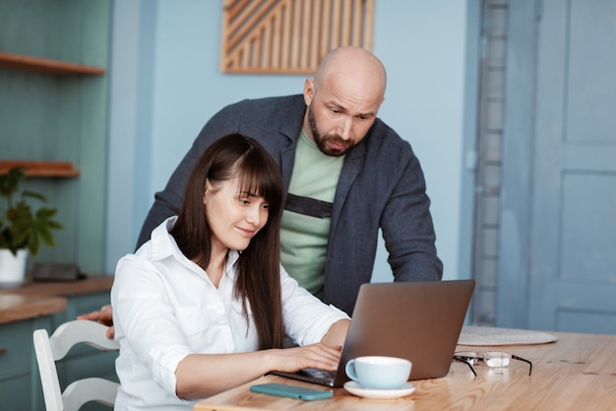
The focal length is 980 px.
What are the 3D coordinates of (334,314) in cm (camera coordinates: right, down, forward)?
(6, 25, 222)

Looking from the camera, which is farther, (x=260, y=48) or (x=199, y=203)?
(x=260, y=48)

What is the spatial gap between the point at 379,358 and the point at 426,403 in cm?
11

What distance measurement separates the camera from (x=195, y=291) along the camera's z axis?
2.09 metres

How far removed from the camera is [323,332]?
2189 mm

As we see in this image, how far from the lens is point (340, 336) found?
7.06 feet

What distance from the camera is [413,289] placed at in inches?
69.9

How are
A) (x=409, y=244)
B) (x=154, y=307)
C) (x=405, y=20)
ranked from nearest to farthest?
(x=154, y=307)
(x=409, y=244)
(x=405, y=20)

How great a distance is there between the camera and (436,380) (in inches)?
73.8

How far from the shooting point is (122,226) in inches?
170

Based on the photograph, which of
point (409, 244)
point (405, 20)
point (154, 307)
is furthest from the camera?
point (405, 20)

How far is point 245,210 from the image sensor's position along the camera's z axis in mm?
2098

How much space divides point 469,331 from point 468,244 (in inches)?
65.4

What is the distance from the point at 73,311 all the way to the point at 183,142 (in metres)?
0.93

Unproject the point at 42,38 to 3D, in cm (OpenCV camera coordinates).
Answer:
(-115, -72, 427)

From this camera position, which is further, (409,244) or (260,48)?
(260,48)

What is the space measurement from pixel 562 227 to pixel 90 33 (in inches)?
88.7

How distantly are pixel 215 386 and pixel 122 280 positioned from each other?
0.32 m

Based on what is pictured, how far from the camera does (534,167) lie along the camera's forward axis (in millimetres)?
4391

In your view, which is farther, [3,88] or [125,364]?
[3,88]

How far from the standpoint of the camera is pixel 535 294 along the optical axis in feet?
14.4

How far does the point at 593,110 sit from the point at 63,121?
7.66ft

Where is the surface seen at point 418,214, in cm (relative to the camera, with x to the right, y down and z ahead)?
(30, 2, 268)
